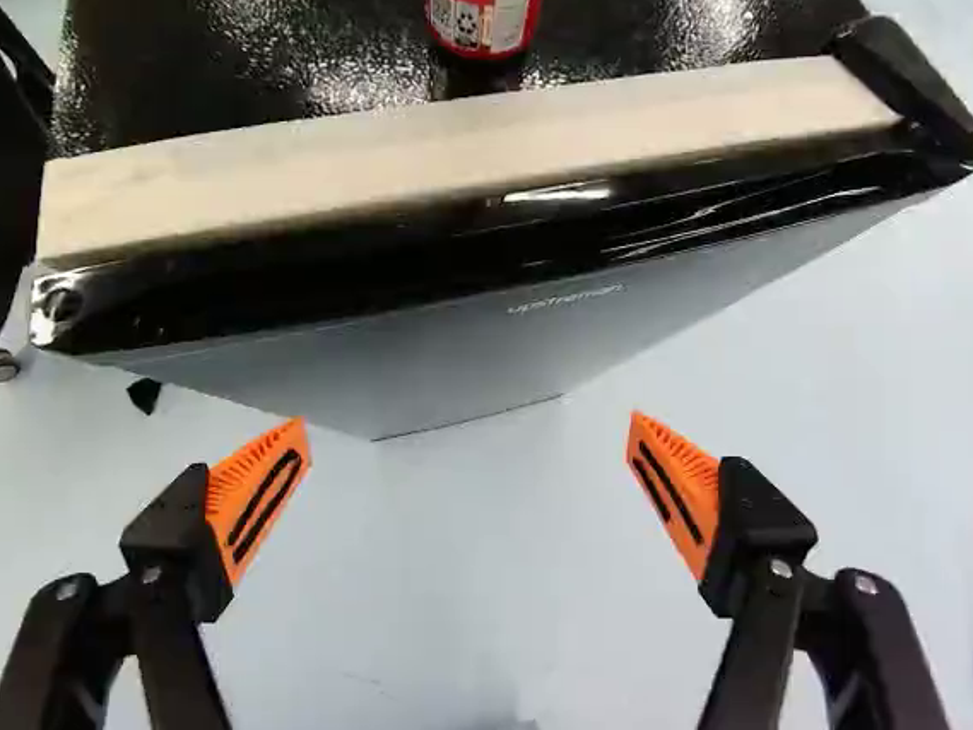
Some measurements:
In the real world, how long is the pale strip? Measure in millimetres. 417mm
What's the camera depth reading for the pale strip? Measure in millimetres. 181mm
